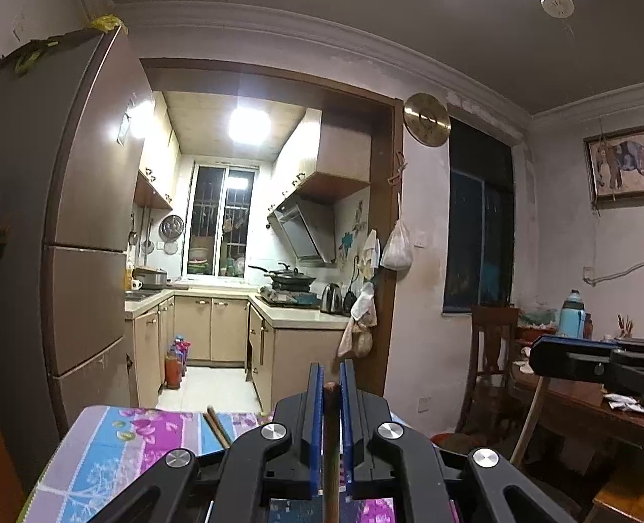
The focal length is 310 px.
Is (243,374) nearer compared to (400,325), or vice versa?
(400,325)

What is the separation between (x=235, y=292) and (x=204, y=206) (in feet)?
3.821

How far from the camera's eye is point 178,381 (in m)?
2.364

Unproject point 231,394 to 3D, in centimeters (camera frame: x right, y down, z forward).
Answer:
(-77.2, 110.8, 238.4)

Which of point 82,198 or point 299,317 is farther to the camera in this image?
point 299,317

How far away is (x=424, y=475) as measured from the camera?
57 millimetres

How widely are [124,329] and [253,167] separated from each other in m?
2.911

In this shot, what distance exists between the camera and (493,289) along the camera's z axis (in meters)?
2.071

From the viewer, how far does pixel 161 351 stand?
216.7cm

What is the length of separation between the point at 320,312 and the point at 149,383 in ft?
4.254

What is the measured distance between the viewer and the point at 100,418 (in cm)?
48.8

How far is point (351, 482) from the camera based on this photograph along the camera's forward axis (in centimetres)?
6.4

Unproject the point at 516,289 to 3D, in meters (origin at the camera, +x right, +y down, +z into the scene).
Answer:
(1.517, 0.194, 2.096)

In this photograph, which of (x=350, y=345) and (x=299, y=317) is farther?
(x=299, y=317)

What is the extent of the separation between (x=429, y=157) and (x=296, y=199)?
1077mm

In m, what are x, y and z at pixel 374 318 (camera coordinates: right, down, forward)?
(0.285, 0.304, 1.646)

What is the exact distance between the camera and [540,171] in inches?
79.45

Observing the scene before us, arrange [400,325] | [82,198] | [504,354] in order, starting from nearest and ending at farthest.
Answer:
[82,198]
[400,325]
[504,354]

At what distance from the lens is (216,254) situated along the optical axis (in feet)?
11.665

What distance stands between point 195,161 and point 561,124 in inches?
147.76

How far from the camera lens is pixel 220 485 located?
0.055 m

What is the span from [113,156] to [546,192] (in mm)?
2742

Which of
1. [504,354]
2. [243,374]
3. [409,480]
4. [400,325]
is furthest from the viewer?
[243,374]
